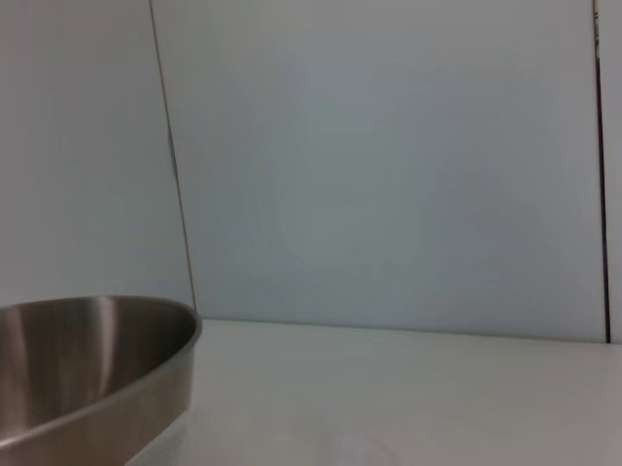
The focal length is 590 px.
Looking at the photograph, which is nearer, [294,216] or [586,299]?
[586,299]

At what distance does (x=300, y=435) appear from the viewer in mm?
365

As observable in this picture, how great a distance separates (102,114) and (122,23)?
96 millimetres

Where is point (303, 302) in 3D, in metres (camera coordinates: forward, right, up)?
(0.589, -0.014, -0.068)

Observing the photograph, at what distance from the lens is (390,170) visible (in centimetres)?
51.5

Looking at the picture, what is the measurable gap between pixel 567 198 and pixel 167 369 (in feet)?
1.125

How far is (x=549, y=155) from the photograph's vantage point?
450 mm

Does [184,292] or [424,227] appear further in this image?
[184,292]

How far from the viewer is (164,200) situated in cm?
64.2

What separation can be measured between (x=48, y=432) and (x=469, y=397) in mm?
284

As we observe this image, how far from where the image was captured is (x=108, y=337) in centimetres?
34.4

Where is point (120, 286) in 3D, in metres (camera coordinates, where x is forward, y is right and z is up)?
(0.653, -0.218, -0.058)

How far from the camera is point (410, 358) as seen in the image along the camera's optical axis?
0.475 metres

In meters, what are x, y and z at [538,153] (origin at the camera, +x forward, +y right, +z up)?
(0.453, 0.169, 0.062)

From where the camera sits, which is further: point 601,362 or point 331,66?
point 331,66

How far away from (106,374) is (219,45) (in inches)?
13.94

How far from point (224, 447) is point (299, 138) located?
11.59 inches

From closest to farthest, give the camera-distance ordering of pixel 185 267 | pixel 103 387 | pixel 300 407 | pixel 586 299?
pixel 103 387
pixel 300 407
pixel 586 299
pixel 185 267

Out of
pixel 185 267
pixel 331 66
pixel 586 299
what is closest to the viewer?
pixel 586 299

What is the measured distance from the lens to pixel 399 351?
1.616ft

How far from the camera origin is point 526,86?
17.64 inches

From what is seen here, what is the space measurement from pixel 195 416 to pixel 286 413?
6.3 cm

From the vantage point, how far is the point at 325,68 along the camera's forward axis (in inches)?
20.65
